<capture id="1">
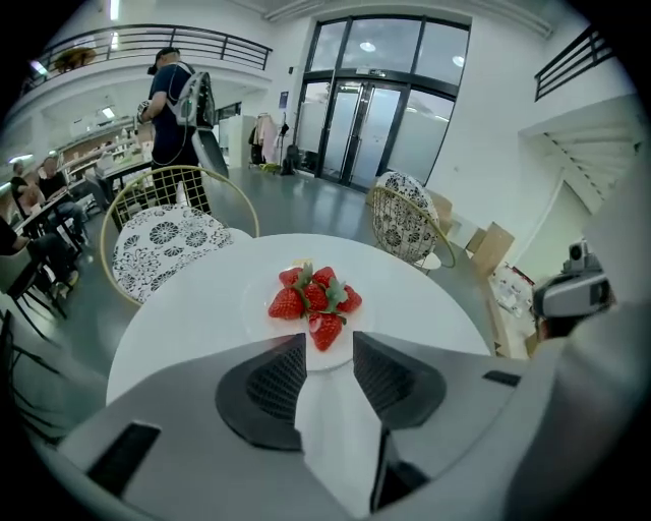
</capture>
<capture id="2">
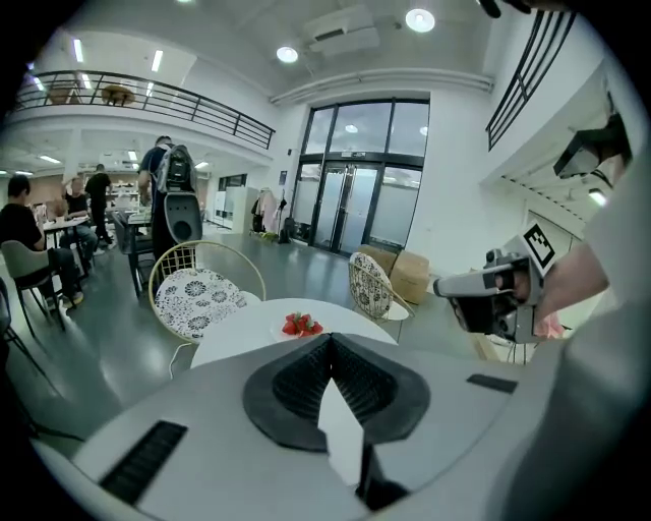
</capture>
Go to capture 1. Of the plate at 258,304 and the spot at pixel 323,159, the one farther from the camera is the spot at pixel 323,159.
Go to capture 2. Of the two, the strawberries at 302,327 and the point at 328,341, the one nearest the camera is the point.
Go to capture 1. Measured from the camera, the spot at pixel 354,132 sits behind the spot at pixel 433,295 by 2.5 m.
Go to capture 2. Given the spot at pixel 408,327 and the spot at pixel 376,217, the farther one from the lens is the spot at pixel 376,217.
